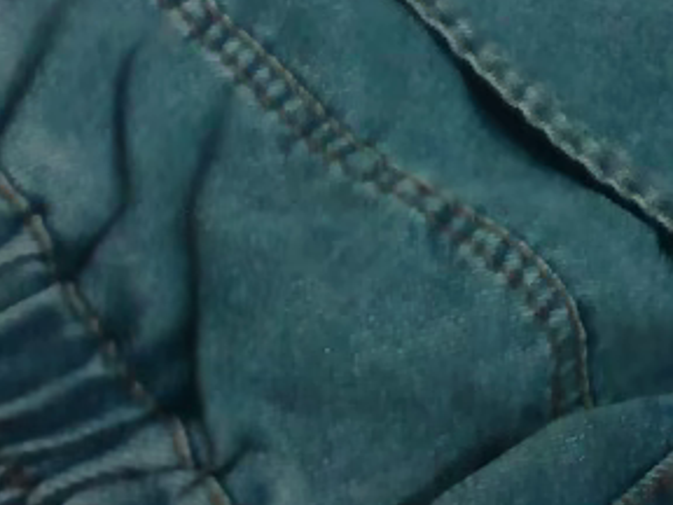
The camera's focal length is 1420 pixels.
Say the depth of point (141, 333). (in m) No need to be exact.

The camera is 0.24m from point (141, 333).

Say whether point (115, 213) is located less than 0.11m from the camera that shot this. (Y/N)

N.

